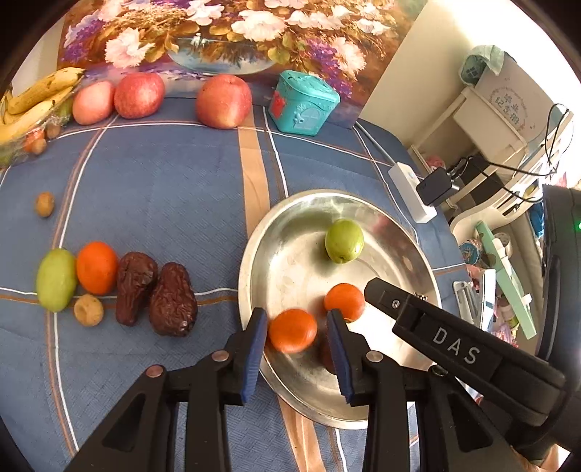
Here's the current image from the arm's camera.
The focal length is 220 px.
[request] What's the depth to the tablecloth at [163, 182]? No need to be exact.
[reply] 183 mm
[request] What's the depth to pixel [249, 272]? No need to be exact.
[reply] 154 mm
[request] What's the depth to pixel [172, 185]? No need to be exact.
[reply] 185 mm
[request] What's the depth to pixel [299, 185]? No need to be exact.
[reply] 242 mm
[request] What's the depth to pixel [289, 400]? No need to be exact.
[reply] 124 mm
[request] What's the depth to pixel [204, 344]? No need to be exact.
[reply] 147 mm
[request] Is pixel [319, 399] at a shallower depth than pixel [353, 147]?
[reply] yep
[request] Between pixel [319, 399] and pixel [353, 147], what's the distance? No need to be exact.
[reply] 378 mm
